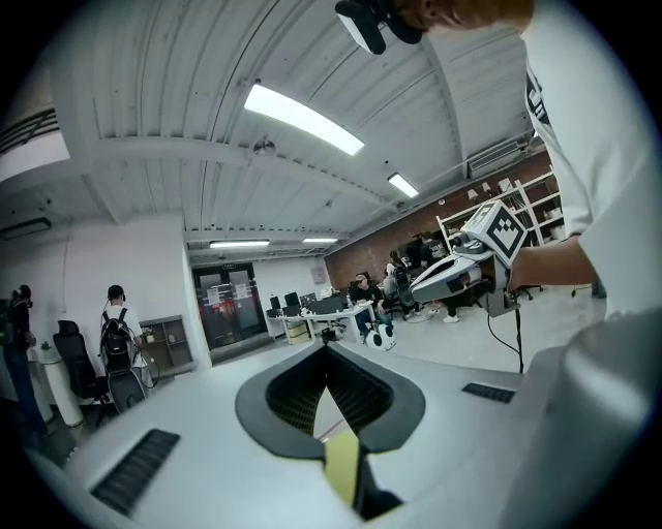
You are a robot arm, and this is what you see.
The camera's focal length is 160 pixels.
**Question:** What's the distance from my viewpoint to pixel (x=249, y=155)?
**Answer:** 4.3 feet.

**Question:** Compared with pixel (x=216, y=213), is pixel (x=259, y=213) closer to the camera? (yes/no)
**Answer:** No.

**Question:** I'm trying to tell which is farther from the camera, pixel (x=446, y=320) or pixel (x=424, y=138).
**Answer:** Pixel (x=446, y=320).

**Question:** Going by depth from the camera, is pixel (x=197, y=232) the nearer one relative to pixel (x=339, y=322)? (yes/no)
**Answer:** Yes.

**Question:** How far are pixel (x=424, y=138) and pixel (x=197, y=232) from each other?
**Answer:** 13.5 feet.

